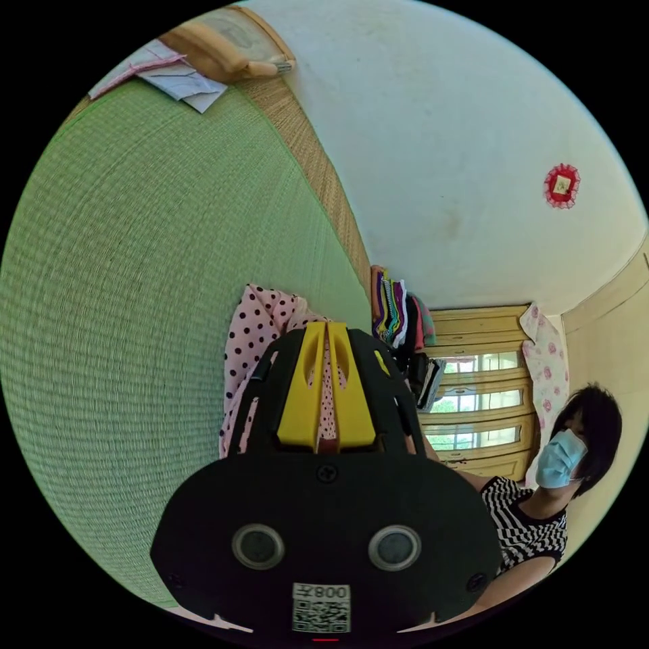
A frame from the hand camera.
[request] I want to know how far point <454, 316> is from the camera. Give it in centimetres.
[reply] Roughly 216.7 cm from the viewpoint.
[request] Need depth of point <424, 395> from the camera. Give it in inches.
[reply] Around 68.0 in.
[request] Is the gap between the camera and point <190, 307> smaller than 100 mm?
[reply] No
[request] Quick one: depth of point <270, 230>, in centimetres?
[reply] It's roughly 34.6 cm from the lens.
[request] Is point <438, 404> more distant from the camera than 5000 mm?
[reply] No
